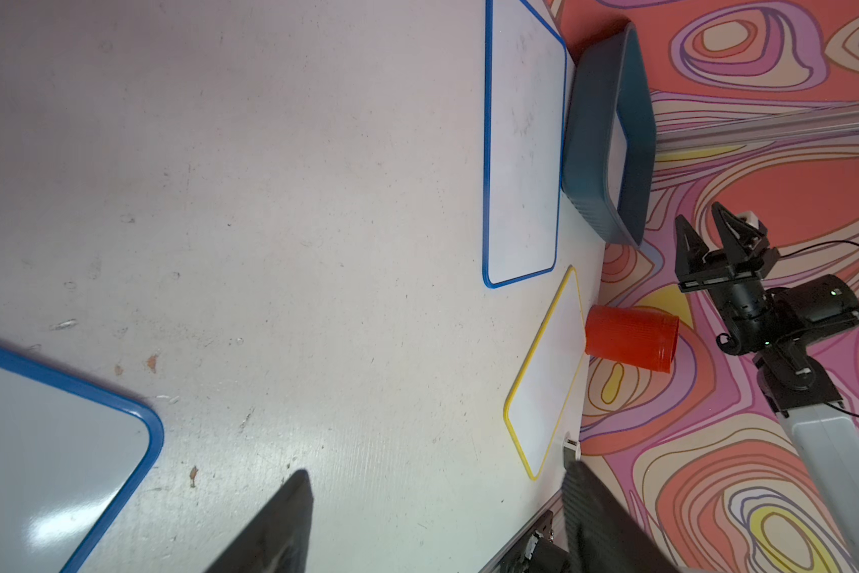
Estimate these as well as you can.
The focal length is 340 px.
Estimate the straight-line distance from the gripper tips to the blue-framed whiteboard at pixel (49,447).

Measured at the fingertips, my distance to the blue-framed whiteboard at pixel (49,447) is 0.163 m.

